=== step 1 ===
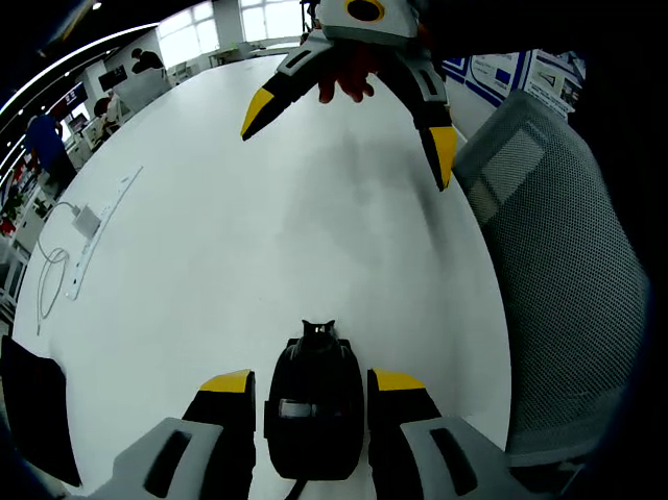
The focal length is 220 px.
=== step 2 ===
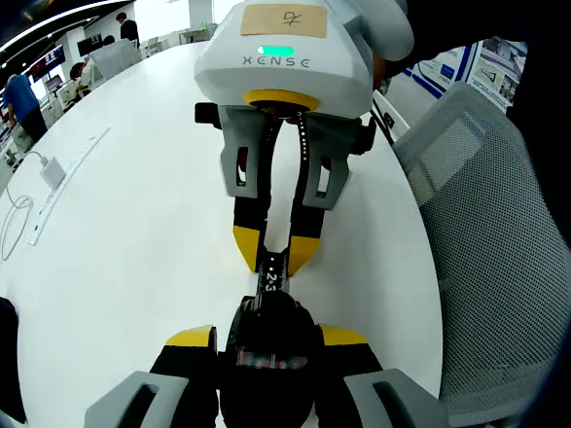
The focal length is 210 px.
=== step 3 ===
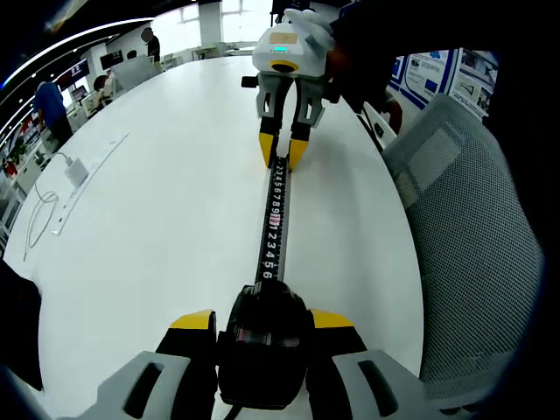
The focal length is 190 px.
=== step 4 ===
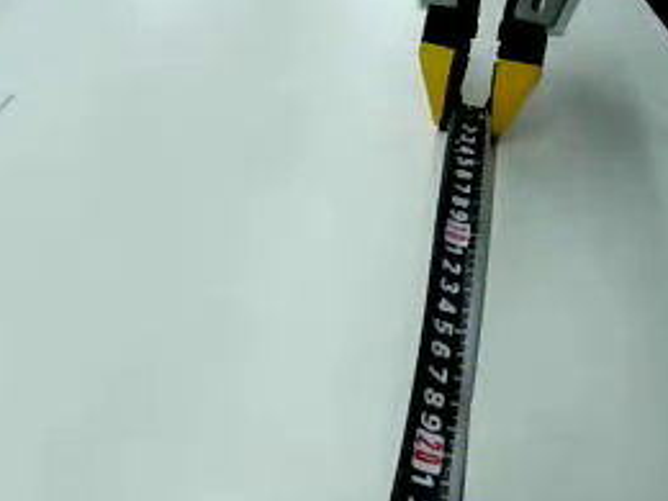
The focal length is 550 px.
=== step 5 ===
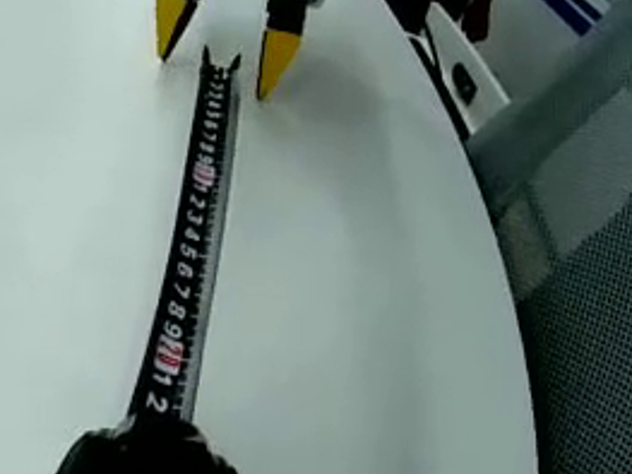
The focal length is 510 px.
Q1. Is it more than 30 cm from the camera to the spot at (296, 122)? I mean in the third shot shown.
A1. No

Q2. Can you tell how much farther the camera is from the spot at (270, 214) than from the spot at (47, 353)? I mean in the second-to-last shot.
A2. About 4.5 cm.

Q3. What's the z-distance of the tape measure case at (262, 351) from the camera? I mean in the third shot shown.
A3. 7.1 cm, roughly.

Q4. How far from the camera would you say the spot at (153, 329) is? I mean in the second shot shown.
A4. Close to 13.0 cm.

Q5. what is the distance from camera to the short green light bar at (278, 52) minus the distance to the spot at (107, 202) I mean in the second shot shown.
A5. Something like -14.9 cm.

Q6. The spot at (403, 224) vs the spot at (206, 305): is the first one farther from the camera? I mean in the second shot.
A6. Yes

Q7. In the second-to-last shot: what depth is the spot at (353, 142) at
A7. It's 29.9 cm away.

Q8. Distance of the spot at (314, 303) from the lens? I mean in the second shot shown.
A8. Its depth is about 16.4 cm.

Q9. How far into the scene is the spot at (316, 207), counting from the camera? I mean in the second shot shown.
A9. The spot at (316, 207) sits about 13.8 cm away.

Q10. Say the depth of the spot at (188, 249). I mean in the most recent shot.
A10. Approximately 21.8 cm.

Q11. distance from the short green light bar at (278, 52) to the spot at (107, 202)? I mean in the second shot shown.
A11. I'd say 27.7 cm.

